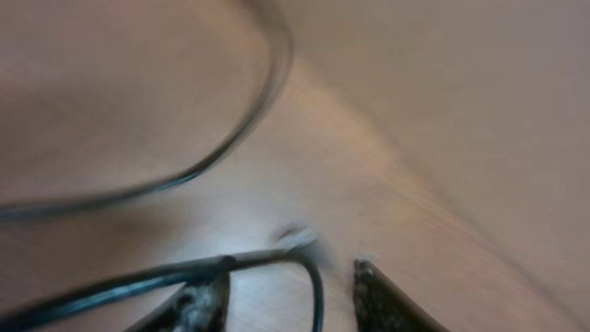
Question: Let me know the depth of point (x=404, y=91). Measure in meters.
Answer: 0.255 m.

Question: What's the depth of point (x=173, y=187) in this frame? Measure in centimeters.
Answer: 19.4 cm.

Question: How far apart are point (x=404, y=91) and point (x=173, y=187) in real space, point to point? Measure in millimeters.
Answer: 198 mm.

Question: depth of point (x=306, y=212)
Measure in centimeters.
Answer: 24.7 cm.

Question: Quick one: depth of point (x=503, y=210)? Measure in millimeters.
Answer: 330 mm.

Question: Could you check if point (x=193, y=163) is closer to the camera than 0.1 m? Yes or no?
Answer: No.

